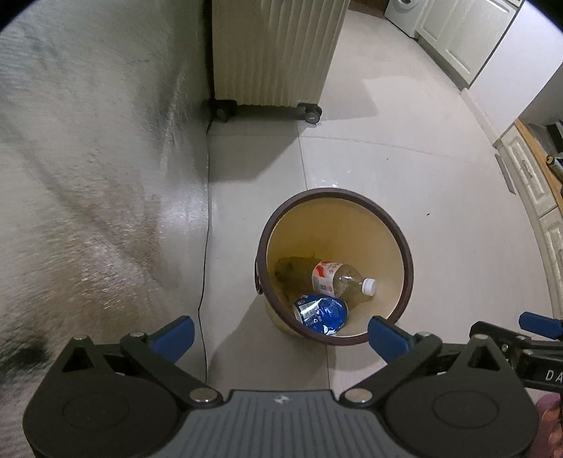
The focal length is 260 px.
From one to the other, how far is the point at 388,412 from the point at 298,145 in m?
0.817

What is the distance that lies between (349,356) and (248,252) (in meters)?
0.348

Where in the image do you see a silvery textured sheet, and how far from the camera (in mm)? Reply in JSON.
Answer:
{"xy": [88, 176], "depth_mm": 127}

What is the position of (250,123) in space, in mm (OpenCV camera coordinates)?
(-99, -437, 775)

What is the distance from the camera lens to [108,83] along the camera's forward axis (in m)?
0.125

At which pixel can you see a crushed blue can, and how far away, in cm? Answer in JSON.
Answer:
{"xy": [322, 312], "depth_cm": 49.0}

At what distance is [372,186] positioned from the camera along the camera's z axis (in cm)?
75.3

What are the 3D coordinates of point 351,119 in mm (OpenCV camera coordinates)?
(260, -506, 851)

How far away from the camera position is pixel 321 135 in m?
0.799

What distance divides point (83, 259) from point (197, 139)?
1.496 feet

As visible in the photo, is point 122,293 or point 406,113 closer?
point 122,293

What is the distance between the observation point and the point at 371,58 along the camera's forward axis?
110.6 cm

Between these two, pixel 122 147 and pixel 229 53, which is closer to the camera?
pixel 122 147

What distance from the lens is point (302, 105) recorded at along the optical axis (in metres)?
0.756

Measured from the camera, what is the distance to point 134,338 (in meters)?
0.090

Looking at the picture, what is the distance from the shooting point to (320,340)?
0.329 metres

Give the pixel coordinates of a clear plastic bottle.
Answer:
[338,278]

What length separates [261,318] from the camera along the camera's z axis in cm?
58.5

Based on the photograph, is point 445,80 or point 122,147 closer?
point 122,147

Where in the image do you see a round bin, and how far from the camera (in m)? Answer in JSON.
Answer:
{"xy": [405, 247], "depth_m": 0.396}

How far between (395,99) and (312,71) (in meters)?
0.587

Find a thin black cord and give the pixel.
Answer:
(206, 247)
